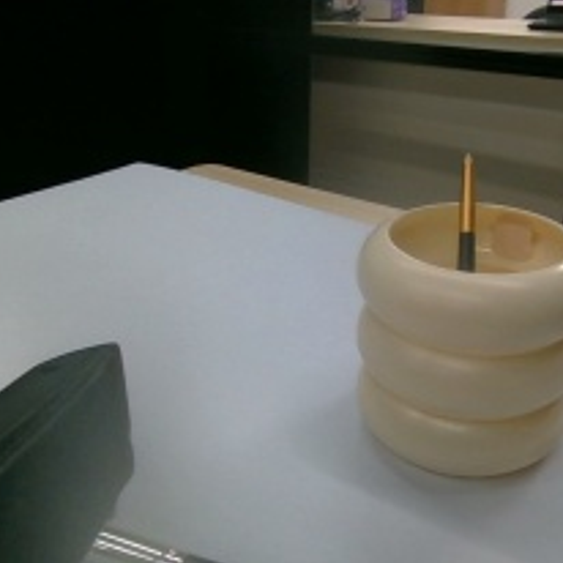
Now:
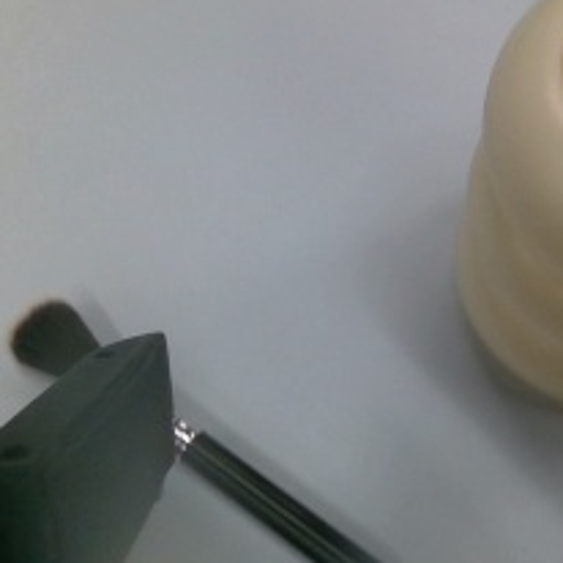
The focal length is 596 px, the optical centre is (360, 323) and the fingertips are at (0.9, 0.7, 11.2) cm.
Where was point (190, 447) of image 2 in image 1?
[177, 561]
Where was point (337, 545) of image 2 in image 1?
out of view
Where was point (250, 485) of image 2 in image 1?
out of view
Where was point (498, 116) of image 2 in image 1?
[370, 278]
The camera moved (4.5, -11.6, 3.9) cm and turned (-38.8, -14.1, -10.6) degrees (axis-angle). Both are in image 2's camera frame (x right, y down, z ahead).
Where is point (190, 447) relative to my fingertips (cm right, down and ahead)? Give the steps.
In image 1: (177, 561)
Lens distortion: small
Without the rotation = (177, 561) rotated by (38.8, 14.1, 10.6) degrees = (335, 117)
Parallax in y = 117 - 447 = -330 px
Pixels from centre = 117 - 323 = -206 px
Depth = (focal length * move down - pixels from centre * move ahead) / parallax = (596 * (-11.6) - (-206) * 3.9) / (-330) = (-6913.6 - (-803.4)) / (-330) = -6110.2 / (-330) = 18.5 cm
Right of the camera = (x - centre x) * depth / focal length = (190 - 360) * 18.5 / 596 = -5.3 cm
Down from the camera = (y - centre y) * depth / focal length = (447 - 323) * 18.5 / 596 = 3.8 cm
From the fingertips = (right, down, depth) - fingertips = (-5.3, 3.8, 18.5) - (0.9, 0.7, 11.2) = (-6.2, 3.1, 7.3) cm
Would the fingertips close on that exact spot? no
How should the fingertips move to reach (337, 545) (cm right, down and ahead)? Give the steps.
In image 1: out of view, so can't triangulate
Depth by eye ~ 17.7 cm
Right of the camera = (x - centre x) * depth / focal length = (337 - 360) * 17.7 / 596 = -0.7 cm
Down from the camera = (y - centre y) * depth / focal length = (545 - 323) * 17.7 / 596 = 6.6 cm
From the fingertips = (right, down, depth) - fingertips = (-0.7, 6.6, 17.7) - (0.9, 0.7, 11.2) = (-1.6, 5.9, 6.5) cm
Would the fingertips close on that exact spot? no
